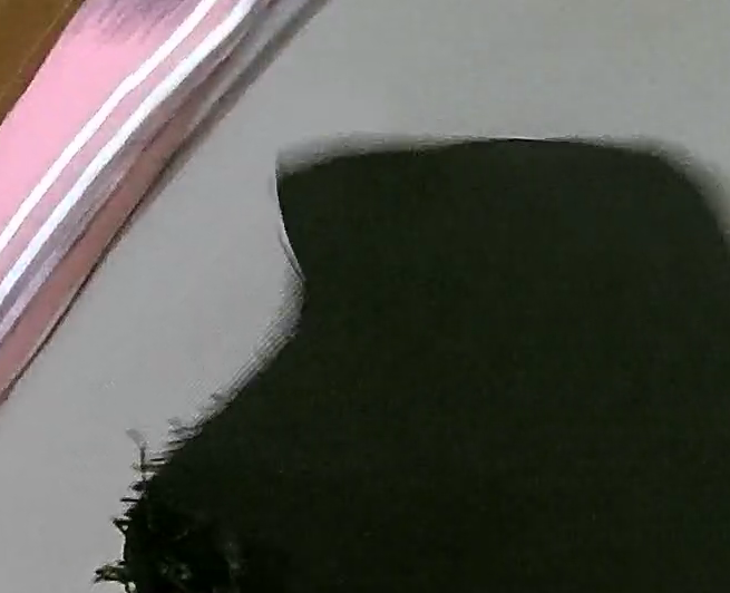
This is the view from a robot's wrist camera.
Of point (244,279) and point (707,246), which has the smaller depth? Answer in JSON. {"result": "point (707,246)"}
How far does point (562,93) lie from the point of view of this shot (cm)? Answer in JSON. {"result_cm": 26.1}
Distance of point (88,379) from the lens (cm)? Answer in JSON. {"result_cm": 40.5}
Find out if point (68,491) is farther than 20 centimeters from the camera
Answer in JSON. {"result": true}
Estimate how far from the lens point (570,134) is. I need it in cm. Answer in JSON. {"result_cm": 24.9}
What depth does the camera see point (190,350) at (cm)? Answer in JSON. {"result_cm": 34.6}
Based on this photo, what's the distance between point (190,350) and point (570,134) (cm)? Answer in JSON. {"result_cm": 21.5}
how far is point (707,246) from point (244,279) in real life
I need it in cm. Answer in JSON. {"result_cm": 22.5}
